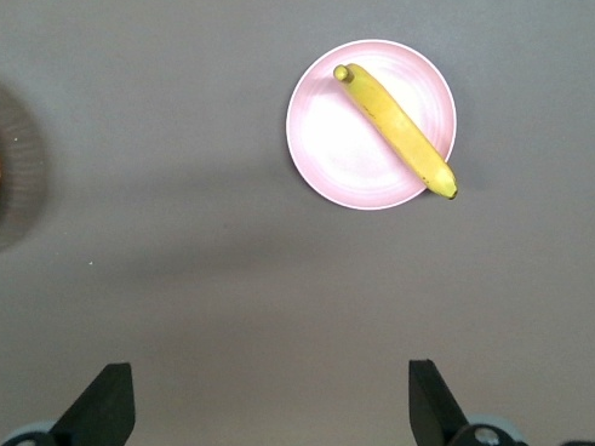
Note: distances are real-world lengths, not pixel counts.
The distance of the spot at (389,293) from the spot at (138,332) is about 33.9 cm.
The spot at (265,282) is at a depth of 61.3 cm.
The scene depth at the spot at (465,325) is 60.9 cm.
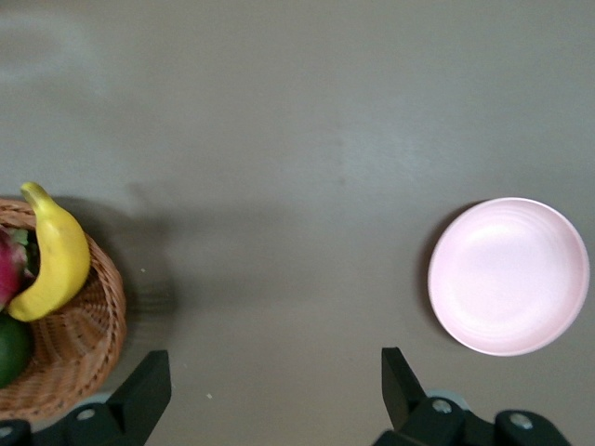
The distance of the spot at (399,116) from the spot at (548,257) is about 25.7 cm.
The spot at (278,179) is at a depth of 44.1 cm.
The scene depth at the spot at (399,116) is 43.8 cm.
